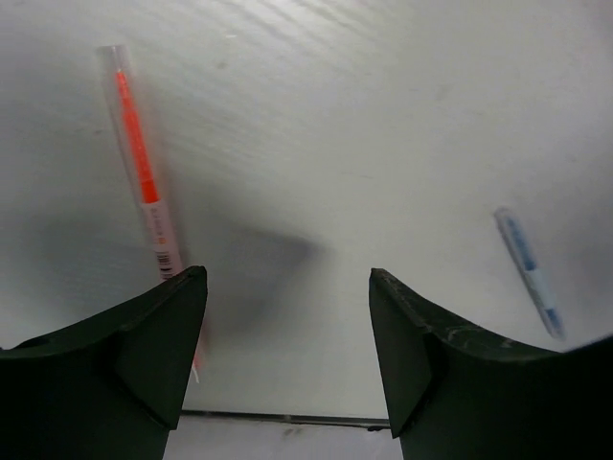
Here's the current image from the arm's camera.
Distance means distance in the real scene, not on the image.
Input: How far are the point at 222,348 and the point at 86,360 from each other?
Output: 13.1 centimeters
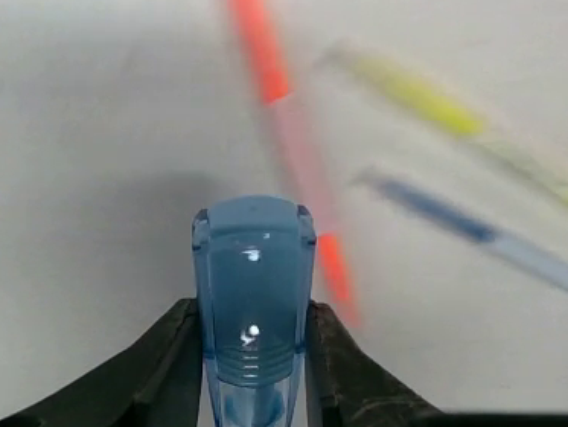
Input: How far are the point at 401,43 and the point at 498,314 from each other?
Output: 11.6 centimeters
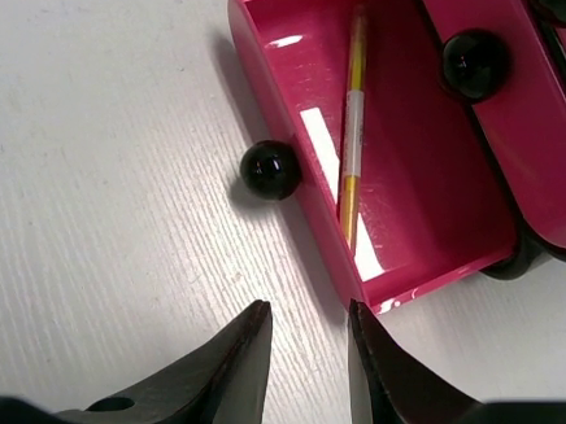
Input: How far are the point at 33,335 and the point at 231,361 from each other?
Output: 17.8 centimeters
